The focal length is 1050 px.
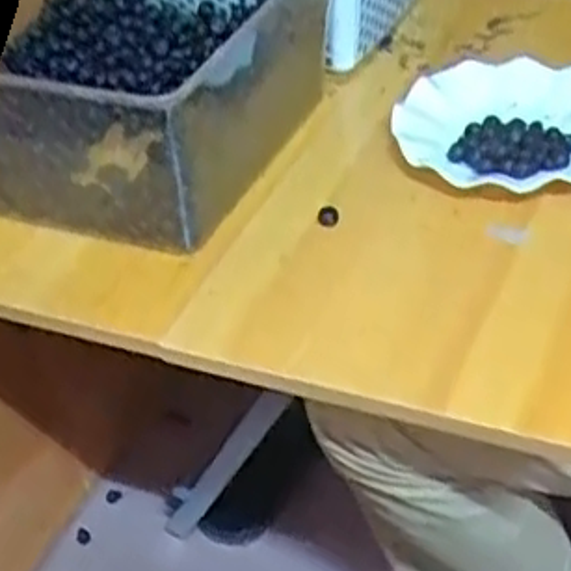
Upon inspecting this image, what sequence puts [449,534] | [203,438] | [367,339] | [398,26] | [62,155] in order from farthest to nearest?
[203,438] → [398,26] → [62,155] → [449,534] → [367,339]

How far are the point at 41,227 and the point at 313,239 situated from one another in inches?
8.81

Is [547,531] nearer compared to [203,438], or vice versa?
[547,531]

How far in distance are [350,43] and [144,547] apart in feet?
2.02

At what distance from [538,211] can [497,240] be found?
0.04 meters

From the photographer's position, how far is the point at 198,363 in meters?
0.71

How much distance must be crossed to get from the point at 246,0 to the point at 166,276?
28.7 cm

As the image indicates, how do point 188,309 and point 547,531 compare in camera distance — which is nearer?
point 188,309

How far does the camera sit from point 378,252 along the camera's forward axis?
2.530ft

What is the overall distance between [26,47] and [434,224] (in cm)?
40.9

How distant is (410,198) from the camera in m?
0.80

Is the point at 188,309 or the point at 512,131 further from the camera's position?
the point at 512,131

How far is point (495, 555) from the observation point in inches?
31.17

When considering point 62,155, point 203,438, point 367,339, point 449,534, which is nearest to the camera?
point 367,339

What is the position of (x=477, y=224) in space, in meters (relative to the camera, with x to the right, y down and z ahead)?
(0.141, -0.045, 0.771)

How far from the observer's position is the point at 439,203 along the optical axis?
79.4cm

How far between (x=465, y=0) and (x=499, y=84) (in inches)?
6.72

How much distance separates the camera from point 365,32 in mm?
956

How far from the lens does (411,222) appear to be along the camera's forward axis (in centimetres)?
78.7

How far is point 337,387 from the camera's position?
67.5cm

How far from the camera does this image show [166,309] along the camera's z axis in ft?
2.44

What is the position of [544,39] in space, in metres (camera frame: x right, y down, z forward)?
(0.241, -0.229, 0.983)

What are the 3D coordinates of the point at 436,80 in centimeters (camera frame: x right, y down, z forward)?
(12.8, -17.4, 89.9)
